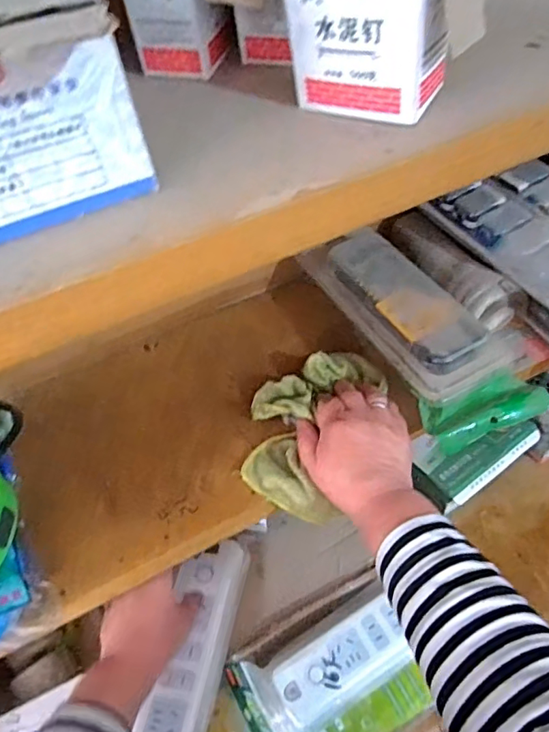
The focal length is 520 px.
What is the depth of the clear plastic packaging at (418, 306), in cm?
49.7
